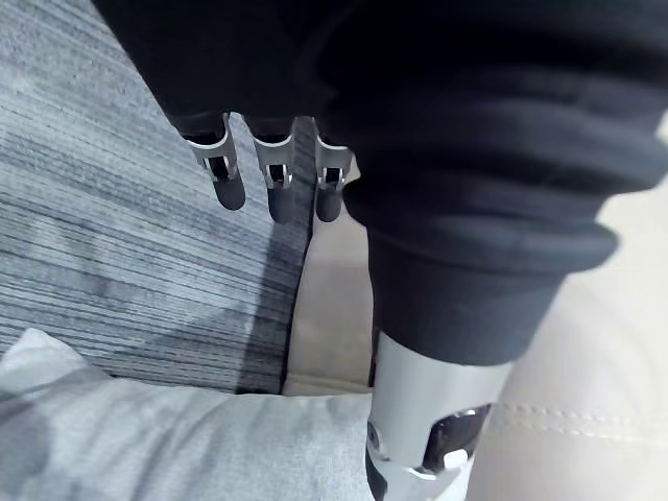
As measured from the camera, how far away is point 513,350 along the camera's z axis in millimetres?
59

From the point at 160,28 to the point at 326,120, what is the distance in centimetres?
3.3

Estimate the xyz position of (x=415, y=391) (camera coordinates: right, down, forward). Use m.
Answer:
(0.014, 0.026, 0.061)

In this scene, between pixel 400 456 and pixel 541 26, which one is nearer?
pixel 541 26

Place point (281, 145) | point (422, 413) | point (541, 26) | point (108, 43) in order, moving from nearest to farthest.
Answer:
1. point (541, 26)
2. point (422, 413)
3. point (281, 145)
4. point (108, 43)

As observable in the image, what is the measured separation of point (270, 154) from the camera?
0.154 metres

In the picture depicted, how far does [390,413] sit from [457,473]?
0.025 meters

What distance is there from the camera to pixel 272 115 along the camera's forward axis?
75 mm

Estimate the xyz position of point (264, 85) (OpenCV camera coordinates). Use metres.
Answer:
(-0.016, -0.036, 0.066)

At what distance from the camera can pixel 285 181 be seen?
17.4 cm

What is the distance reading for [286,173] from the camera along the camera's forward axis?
170 millimetres

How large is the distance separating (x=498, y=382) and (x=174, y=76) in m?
0.092

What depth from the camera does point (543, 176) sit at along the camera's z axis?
4.7cm

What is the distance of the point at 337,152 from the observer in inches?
5.16

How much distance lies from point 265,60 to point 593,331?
0.612 feet

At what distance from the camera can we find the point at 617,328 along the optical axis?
6.16 inches

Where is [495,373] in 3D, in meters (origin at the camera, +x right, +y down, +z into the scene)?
(0.029, 0.021, 0.060)

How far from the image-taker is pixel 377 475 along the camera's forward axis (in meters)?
0.078

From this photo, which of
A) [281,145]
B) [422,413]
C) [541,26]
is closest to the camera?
[541,26]

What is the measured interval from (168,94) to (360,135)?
0.049 metres

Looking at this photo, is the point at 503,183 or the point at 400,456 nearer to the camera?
the point at 503,183

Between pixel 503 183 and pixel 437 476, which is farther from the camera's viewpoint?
pixel 437 476

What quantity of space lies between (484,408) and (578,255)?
36 millimetres
